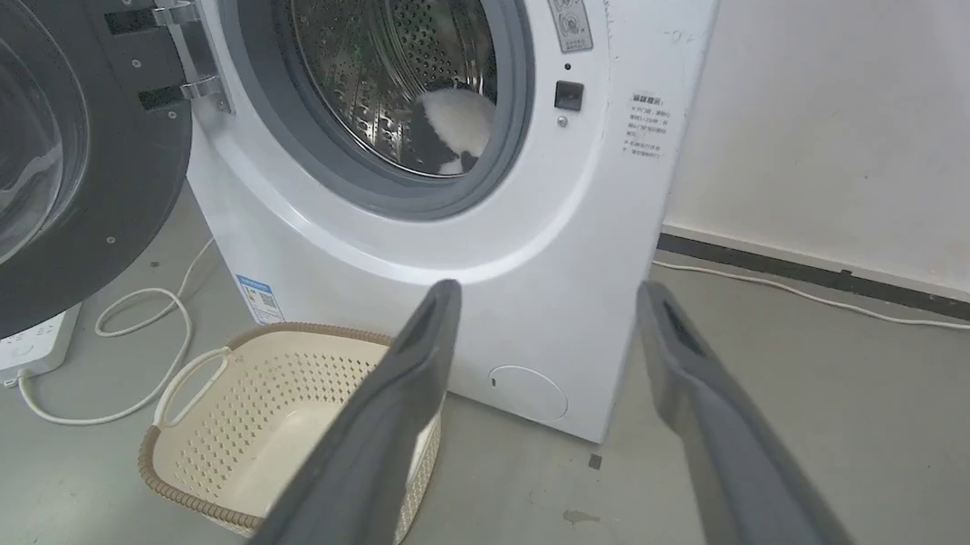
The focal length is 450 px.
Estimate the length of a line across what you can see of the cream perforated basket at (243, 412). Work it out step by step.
Actual size ≈ 24.9 cm
Endpoints: (178, 503), (309, 324)
Apparent size = √((309 - 178)² + (503 - 324)²) = 222 px
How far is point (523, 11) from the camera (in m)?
0.35
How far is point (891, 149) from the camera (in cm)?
74.1
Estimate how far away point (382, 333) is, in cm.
63.6
